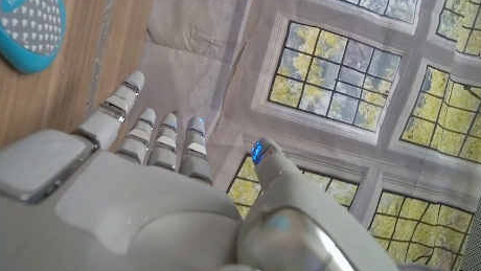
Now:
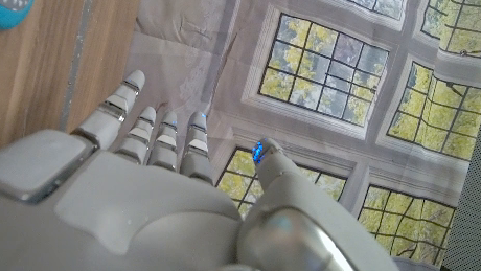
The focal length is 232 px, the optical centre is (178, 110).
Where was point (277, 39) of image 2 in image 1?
[286, 46]
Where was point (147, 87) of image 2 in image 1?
[158, 94]
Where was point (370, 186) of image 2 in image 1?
[383, 192]
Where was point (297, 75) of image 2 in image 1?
[306, 82]
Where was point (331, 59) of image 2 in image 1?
[341, 65]
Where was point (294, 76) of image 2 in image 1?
[303, 83]
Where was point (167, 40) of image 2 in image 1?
[177, 49]
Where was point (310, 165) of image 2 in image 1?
[320, 171]
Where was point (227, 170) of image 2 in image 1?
[238, 176]
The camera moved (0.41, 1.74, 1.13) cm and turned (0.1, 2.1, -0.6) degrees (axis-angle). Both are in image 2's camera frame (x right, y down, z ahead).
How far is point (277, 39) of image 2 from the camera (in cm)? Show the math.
In image 1: (286, 46)
Lens distortion: small, but non-square pixels can throw off triangulation
Estimated depth: about 49.7 cm
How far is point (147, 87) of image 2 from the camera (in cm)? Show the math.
In image 1: (158, 94)
Lens distortion: small
Corrected for the turn = (158, 94) rotated by (-0.1, -2.1, 0.6) degrees = (150, 94)
Shift in y = 94 - 87 = 7 px, too small to triangulate
Estimated depth: about 49.3 cm
